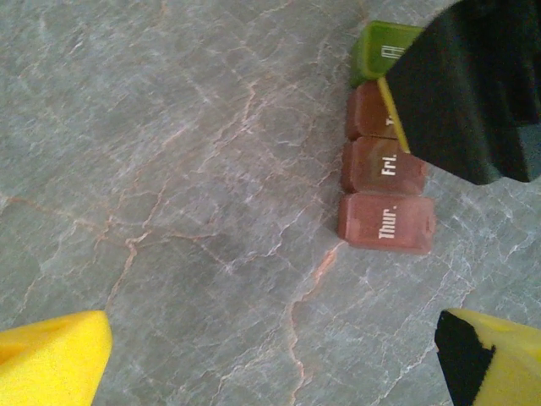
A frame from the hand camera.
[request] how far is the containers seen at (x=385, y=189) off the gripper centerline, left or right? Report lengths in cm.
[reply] 5.7 cm to the right.
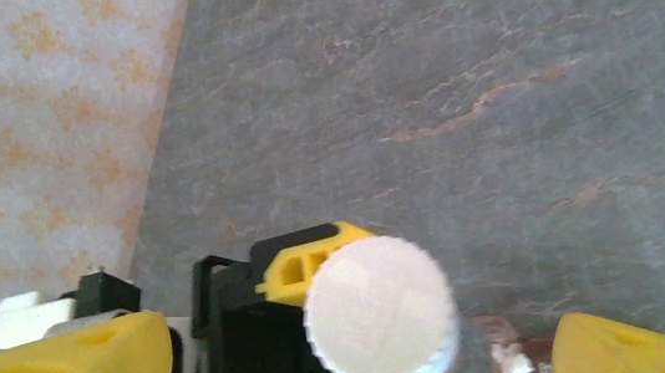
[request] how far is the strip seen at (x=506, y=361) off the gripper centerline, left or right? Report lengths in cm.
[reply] 10.4 cm to the right.
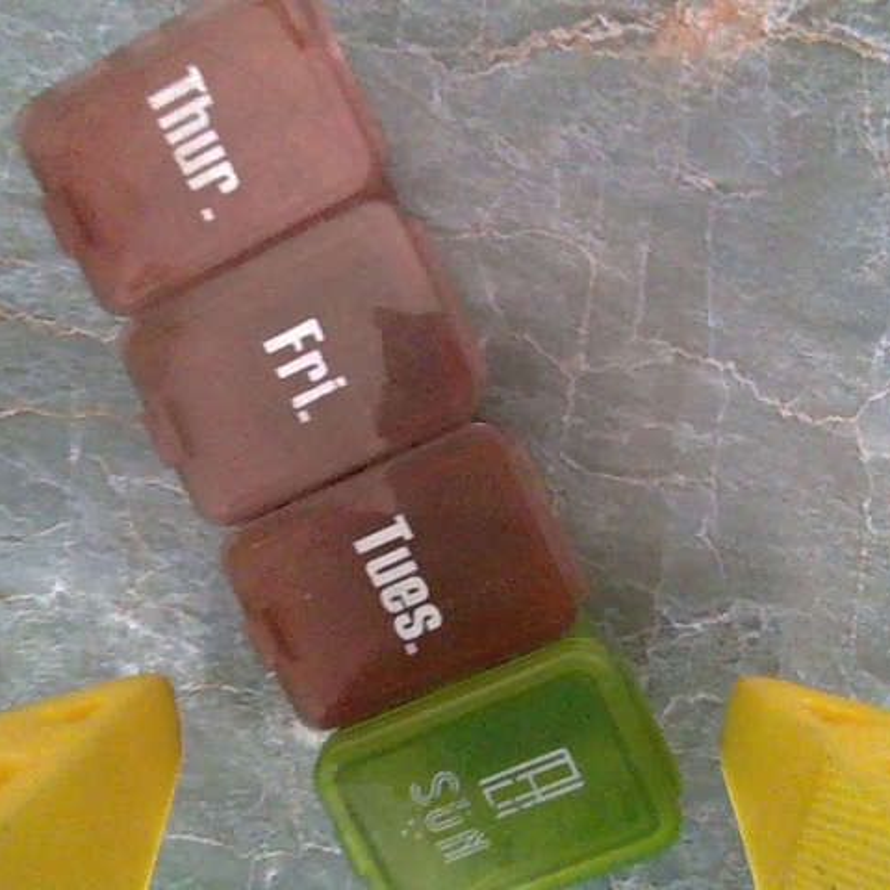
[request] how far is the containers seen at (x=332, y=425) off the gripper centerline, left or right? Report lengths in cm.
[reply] 1.1 cm to the left.
